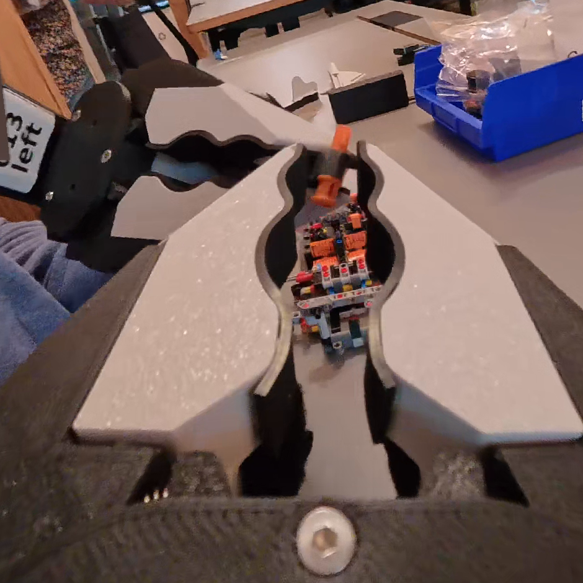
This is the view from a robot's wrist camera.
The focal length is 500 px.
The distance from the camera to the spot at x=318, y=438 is 36.2 centimetres.
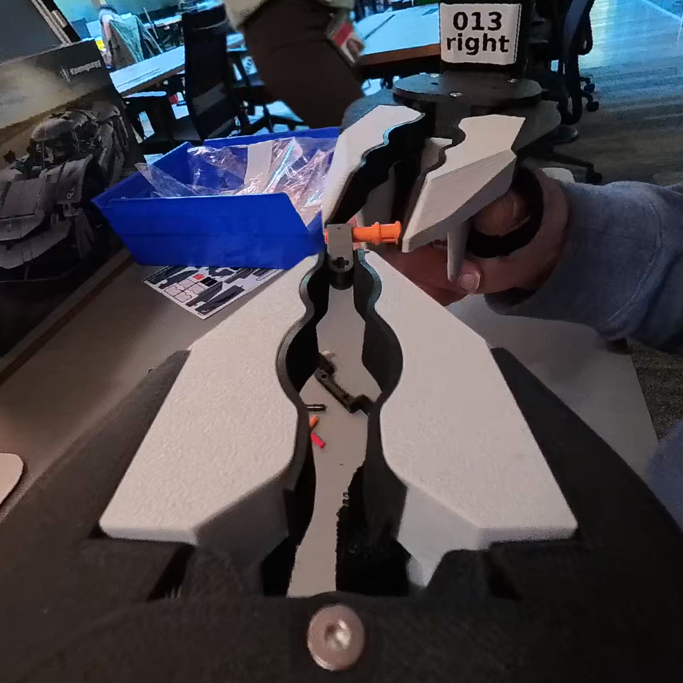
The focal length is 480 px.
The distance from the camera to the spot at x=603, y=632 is 5.6 centimetres.
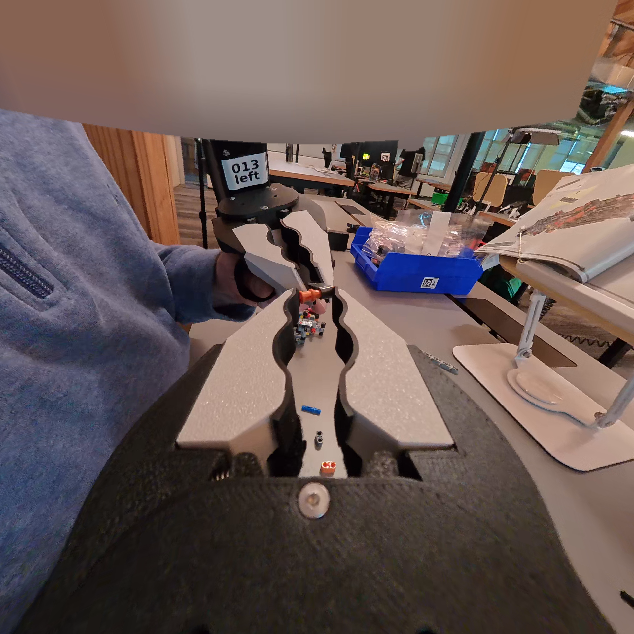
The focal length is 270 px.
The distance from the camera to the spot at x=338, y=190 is 202.3 centimetres.
